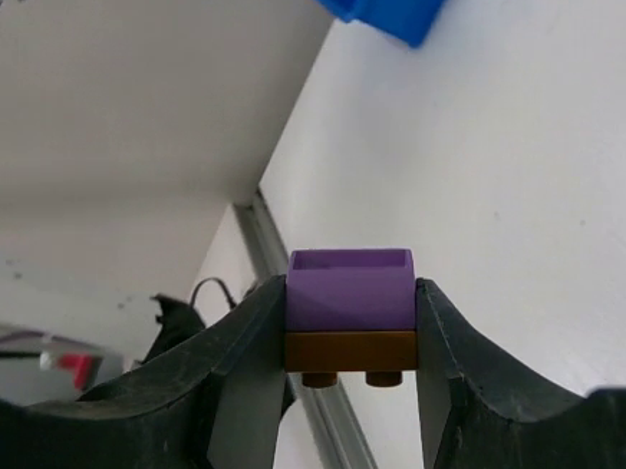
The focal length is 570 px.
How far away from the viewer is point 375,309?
0.14 m

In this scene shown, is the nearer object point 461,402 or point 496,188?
point 461,402

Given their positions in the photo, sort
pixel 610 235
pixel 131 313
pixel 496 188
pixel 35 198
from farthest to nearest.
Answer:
pixel 35 198
pixel 131 313
pixel 496 188
pixel 610 235

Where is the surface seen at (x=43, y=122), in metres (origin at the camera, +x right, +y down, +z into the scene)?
(-0.351, -0.147, 0.771)

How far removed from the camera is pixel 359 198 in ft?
1.97

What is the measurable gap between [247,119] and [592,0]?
1.818ft

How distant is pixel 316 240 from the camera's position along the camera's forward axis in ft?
2.19

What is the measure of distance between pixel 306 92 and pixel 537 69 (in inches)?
16.15

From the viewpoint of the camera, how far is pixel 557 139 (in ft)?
1.25

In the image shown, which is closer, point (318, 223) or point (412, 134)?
point (412, 134)

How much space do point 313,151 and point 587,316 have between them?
44.8cm

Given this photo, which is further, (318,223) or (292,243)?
(292,243)

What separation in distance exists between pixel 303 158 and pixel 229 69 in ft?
0.57

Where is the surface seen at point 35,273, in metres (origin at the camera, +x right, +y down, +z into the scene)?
(-0.267, 0.037, 0.574)

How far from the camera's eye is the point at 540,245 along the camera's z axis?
14.87 inches

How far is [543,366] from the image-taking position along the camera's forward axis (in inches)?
14.12

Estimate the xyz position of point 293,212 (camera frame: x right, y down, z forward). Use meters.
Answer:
(-0.024, -0.028, 0.739)

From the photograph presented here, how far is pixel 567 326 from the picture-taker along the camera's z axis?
0.35 metres

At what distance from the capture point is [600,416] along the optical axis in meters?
0.03

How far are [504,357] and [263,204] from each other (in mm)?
771

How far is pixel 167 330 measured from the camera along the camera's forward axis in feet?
2.08

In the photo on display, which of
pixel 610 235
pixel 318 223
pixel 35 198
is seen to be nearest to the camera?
pixel 610 235

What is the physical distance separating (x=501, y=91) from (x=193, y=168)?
1.778 feet
